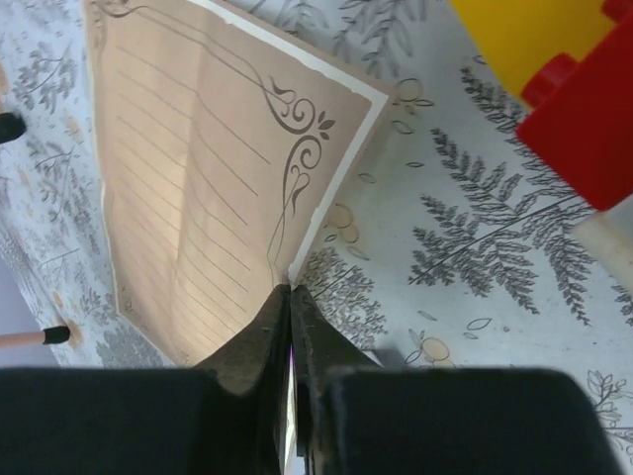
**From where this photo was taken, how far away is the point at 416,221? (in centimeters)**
14.2 centimeters

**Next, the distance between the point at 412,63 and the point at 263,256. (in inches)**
4.0 inches

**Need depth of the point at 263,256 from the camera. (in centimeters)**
19.0 centimeters

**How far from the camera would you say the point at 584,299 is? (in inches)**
4.7 inches

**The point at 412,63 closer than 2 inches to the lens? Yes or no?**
no

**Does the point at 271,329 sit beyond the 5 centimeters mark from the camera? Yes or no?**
yes

